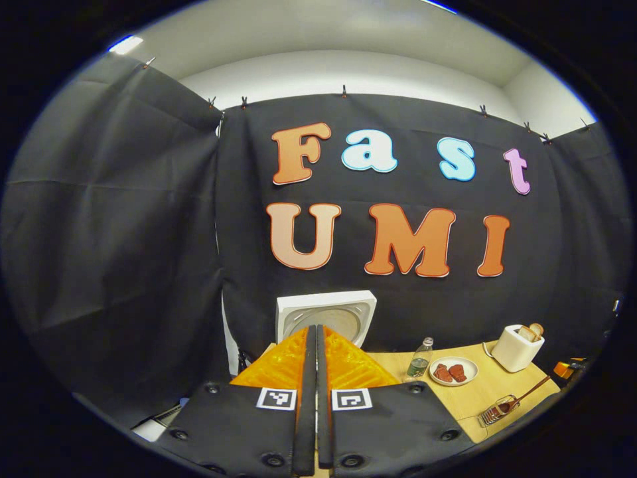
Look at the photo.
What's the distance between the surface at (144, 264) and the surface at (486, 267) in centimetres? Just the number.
128.0
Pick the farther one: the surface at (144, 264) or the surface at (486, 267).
surface at (486, 267)
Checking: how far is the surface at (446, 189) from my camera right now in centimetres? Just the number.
69.8
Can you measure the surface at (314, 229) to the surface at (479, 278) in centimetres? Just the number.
73.0
